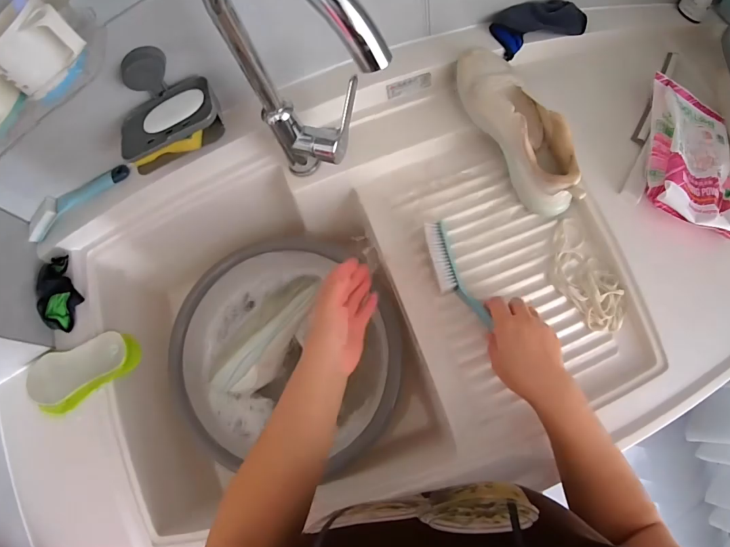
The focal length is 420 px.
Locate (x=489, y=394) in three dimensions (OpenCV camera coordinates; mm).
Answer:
(149, 144, 469)

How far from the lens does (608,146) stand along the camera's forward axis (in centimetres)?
51.7

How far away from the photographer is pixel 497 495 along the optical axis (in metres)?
0.26

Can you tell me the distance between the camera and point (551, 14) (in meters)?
0.51

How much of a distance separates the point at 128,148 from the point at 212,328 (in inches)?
13.83

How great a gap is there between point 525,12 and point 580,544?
26.61 inches

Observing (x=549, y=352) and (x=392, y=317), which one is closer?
(x=549, y=352)

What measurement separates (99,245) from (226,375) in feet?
1.04

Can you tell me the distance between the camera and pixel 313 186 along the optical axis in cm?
58.7

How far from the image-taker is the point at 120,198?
579 millimetres

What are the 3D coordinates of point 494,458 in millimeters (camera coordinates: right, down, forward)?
(153, 215, 436)

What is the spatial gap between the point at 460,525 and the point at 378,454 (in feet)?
1.11

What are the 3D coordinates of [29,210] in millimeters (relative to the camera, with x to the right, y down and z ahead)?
(-567, -120, 532)

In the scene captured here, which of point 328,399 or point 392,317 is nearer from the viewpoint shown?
point 328,399

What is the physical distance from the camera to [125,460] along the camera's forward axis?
1.627ft

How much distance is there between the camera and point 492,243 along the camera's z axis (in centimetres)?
51.8

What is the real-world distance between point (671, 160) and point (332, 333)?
495mm

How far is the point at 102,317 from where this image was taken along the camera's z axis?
0.57 m

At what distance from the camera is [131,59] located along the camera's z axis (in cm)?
38.8

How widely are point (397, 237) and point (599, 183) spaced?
298 mm
